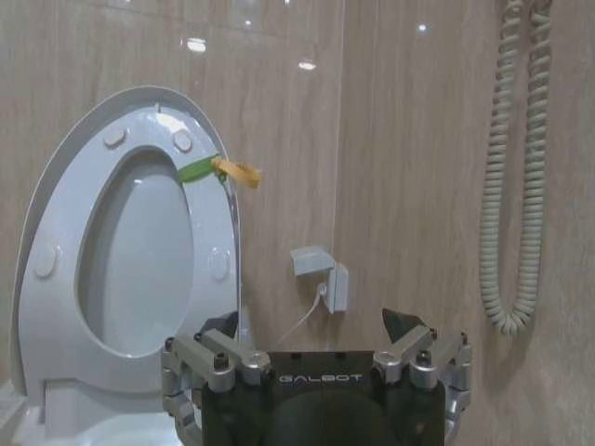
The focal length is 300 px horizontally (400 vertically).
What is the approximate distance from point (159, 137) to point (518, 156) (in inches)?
23.70

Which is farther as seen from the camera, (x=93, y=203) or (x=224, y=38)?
(x=224, y=38)

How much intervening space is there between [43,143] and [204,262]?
621 mm

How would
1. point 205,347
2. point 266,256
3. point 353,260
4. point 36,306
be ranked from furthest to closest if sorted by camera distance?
point 266,256
point 353,260
point 36,306
point 205,347

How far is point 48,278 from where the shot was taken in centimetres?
51.8

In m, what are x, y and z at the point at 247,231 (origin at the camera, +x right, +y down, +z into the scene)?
(-0.166, 0.008, 0.948)

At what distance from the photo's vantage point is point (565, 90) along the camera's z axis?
30.1cm

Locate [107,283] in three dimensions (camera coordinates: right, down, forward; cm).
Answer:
(-38.5, 8.3, 59.4)

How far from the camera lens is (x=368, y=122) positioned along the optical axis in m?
0.745

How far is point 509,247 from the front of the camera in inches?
13.92

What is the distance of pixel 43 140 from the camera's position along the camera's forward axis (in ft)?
2.679

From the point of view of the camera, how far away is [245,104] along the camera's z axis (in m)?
0.913

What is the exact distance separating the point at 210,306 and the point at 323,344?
556 millimetres

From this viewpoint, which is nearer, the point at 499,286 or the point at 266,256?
the point at 499,286

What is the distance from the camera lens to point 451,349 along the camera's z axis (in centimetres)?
15.3

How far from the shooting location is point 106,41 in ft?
2.703

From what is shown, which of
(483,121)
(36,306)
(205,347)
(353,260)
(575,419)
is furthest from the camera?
(353,260)

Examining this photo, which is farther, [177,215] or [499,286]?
[177,215]

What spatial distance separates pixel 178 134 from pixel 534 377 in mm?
635

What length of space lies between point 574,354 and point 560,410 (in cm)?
4.5

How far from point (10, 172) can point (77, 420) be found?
0.580 metres

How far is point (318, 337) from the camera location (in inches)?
39.94

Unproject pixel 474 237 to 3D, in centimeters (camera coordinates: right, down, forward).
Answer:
(23.2, 0.9, 39.9)
